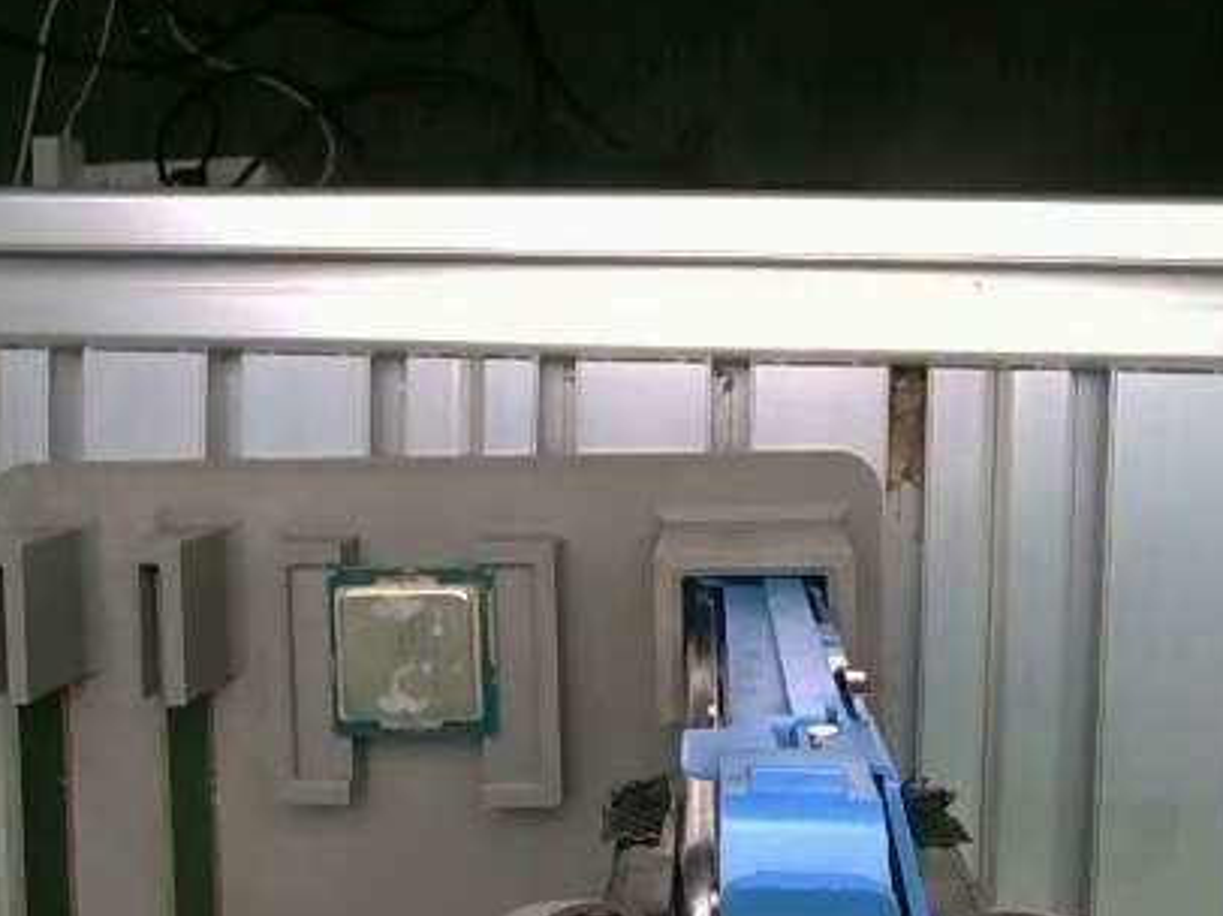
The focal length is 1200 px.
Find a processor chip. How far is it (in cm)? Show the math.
Position in the image: (408, 631)
Edges: (411, 571), (415, 734)
Span in the image = √((415 − 411)² + (734 − 571)²) = 163 px
True span ≈ 3.6 cm
Distance from the camera = focal length × true span / span in the image = 1200 × 3.6 / 163 = 26.5 cm
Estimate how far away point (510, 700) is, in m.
0.258
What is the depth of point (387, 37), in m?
1.120
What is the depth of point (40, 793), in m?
0.269
